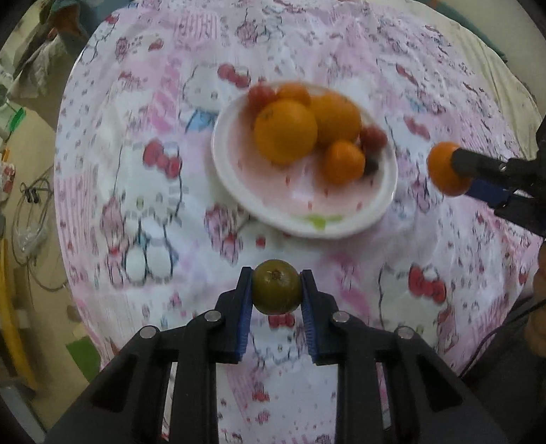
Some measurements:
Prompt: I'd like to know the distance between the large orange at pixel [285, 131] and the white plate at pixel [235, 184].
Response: Roughly 63 mm.

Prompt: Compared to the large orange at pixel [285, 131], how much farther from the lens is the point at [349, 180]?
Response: Just about 27 mm.

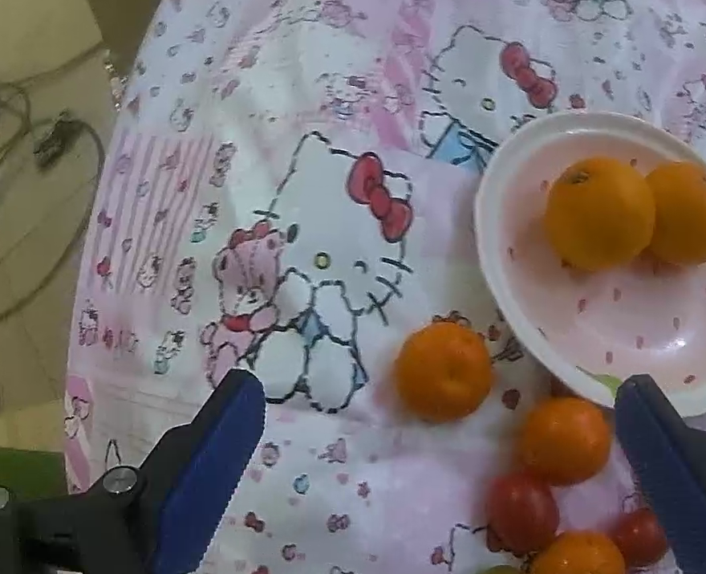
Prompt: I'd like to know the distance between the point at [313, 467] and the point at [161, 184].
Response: Roughly 191 mm.

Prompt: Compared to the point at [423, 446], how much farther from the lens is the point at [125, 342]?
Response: Just about 35 mm.

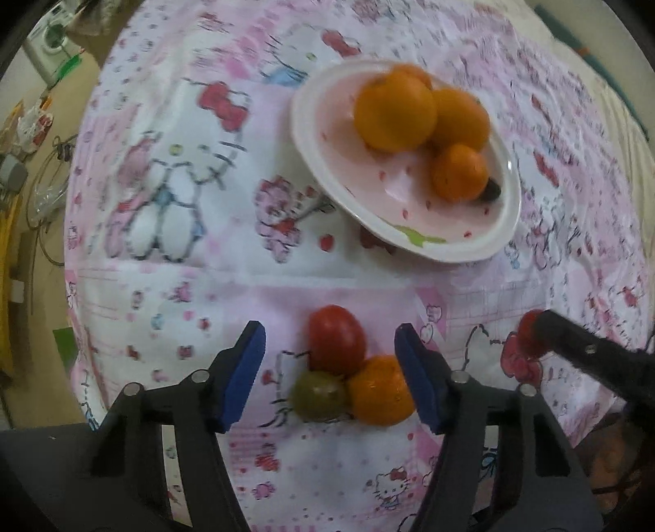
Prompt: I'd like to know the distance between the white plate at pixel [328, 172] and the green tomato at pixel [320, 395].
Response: Roughly 123 mm.

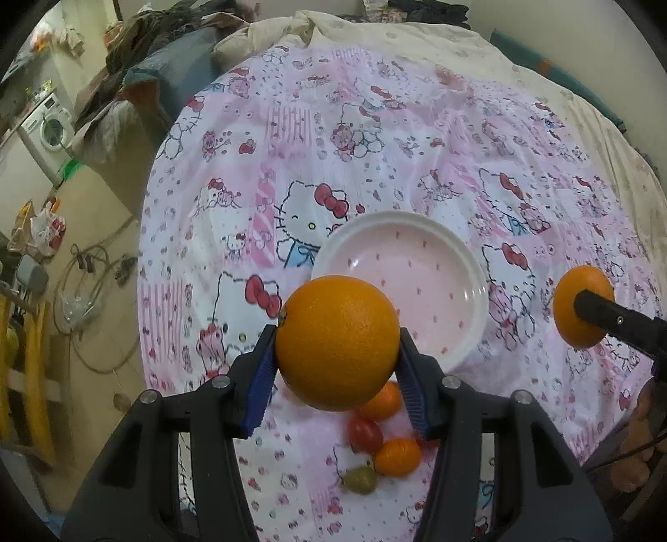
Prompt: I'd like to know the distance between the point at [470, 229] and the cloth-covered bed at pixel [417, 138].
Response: Roughly 209 mm.

